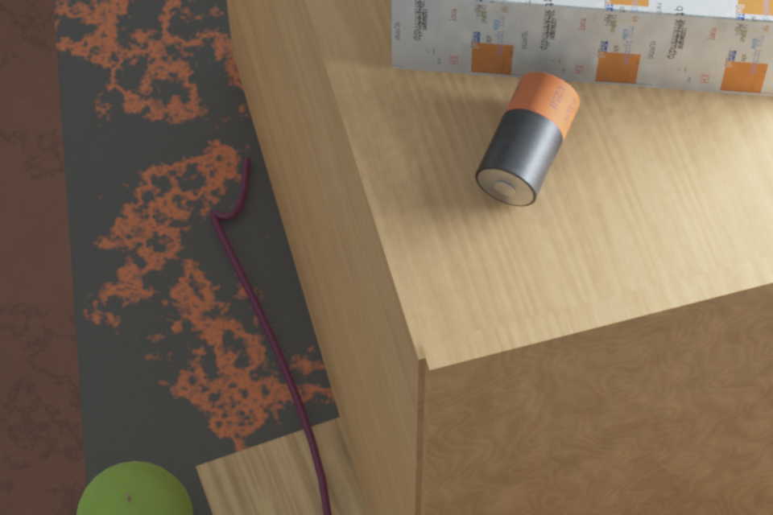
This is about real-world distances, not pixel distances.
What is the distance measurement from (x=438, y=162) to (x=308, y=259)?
40.2 centimetres

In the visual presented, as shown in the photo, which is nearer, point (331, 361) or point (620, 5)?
point (620, 5)

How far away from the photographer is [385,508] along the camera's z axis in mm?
1416

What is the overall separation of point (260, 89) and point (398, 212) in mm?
471

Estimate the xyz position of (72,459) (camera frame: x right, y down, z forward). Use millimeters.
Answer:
(-349, 225, 2454)

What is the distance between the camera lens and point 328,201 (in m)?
1.300

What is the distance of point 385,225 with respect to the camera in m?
1.109

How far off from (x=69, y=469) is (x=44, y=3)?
0.628 meters

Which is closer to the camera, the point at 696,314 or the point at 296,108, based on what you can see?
the point at 696,314

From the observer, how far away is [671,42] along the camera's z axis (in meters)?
1.108

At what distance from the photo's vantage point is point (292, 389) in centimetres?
158.2

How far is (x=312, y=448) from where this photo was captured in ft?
5.120

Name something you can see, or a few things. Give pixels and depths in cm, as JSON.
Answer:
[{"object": "battery", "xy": [527, 139], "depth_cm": 109.5}]

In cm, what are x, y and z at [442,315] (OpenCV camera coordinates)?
(2.8, 2.9, 108.6)

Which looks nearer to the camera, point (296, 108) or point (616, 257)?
point (616, 257)

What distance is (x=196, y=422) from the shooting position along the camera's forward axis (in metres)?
1.577

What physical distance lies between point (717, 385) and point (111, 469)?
0.479 meters

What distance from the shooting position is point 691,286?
1092 mm
